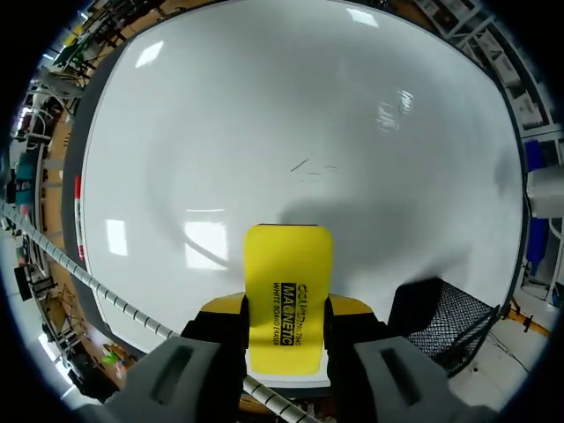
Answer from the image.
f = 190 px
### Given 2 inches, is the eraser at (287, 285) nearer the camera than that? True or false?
false

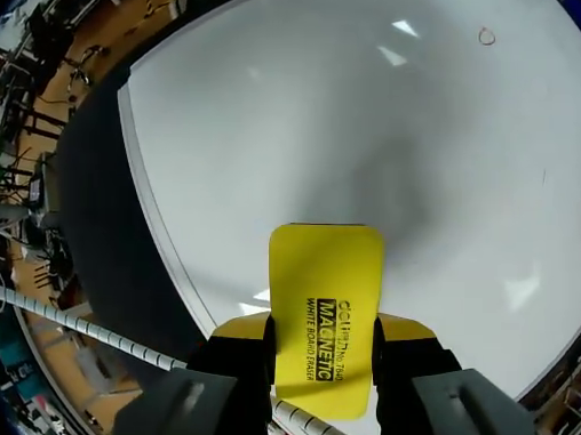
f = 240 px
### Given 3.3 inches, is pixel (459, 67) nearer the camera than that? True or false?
false

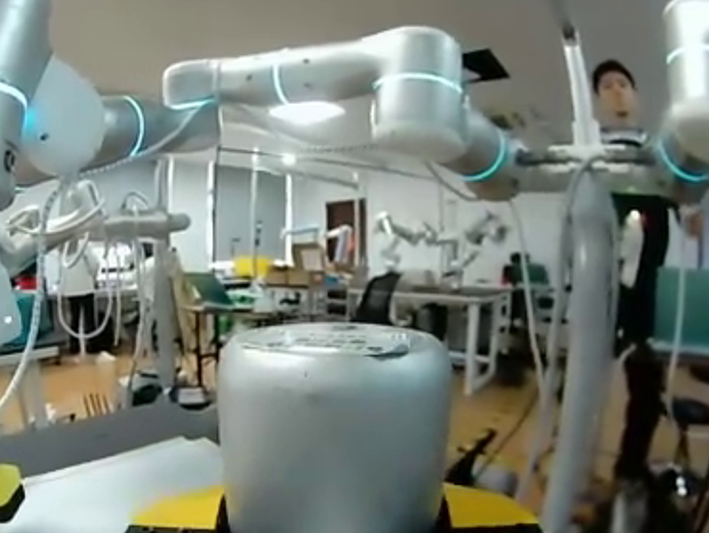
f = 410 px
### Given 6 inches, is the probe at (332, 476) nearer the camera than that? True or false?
true

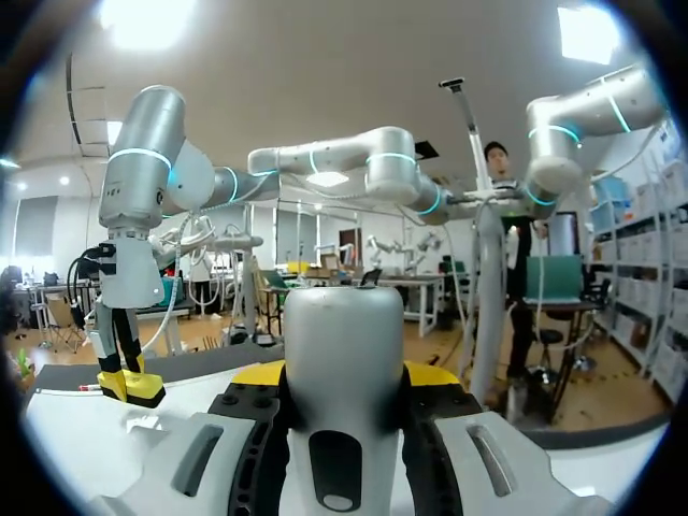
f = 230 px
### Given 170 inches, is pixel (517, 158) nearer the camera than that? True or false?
true

